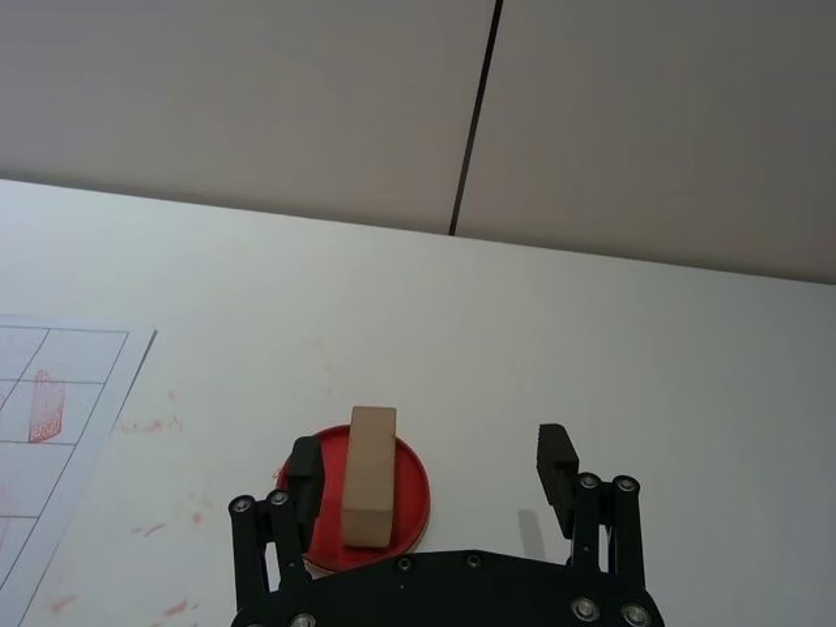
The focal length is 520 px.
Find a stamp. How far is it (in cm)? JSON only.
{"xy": [370, 474], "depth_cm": 19.5}
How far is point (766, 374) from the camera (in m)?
0.311
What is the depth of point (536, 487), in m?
0.244
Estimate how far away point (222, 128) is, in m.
0.335
